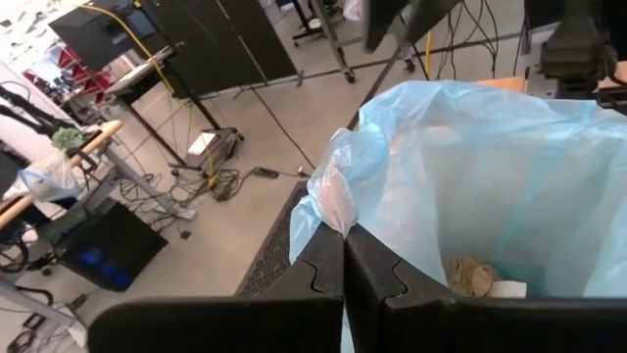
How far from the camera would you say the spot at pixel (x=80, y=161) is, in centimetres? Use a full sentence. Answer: Seen from the camera, the spot at pixel (x=80, y=161) lies at a depth of 189.4 cm.
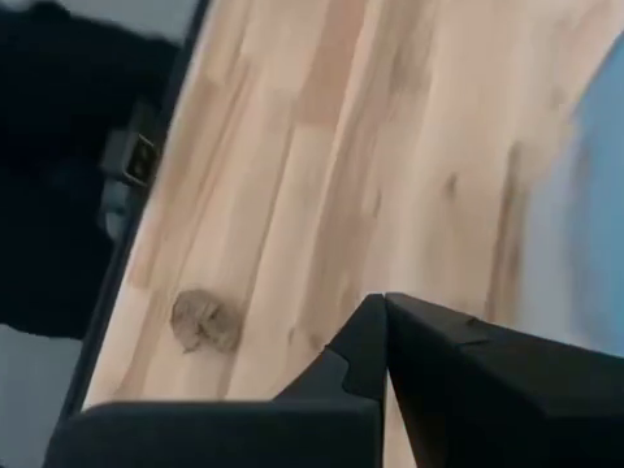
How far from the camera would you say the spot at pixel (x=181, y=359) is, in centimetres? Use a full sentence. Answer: Seen from the camera, the spot at pixel (x=181, y=359) lies at a depth of 42.2 cm.
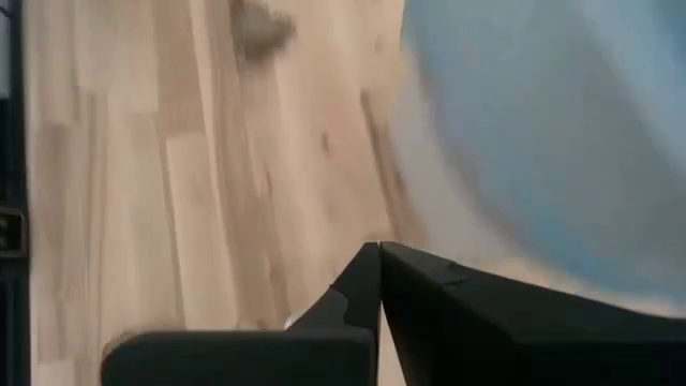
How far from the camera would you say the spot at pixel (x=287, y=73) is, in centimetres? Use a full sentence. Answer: Seen from the camera, the spot at pixel (x=287, y=73) lies at a depth of 41.0 cm.
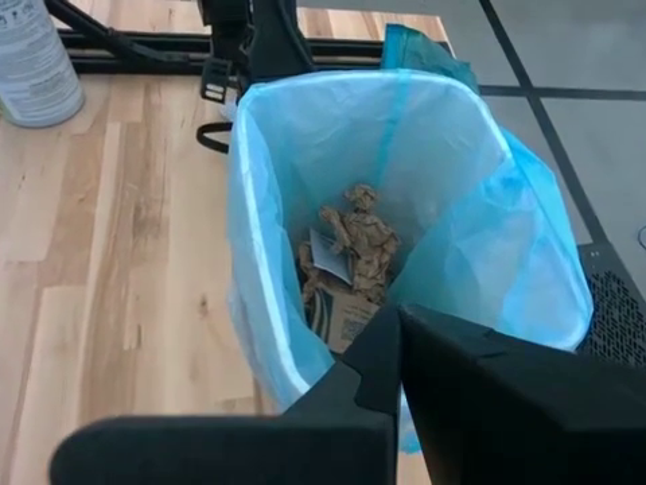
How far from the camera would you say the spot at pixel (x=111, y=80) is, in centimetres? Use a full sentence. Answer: Seen from the camera, the spot at pixel (x=111, y=80) lies at a depth of 67.5 cm.
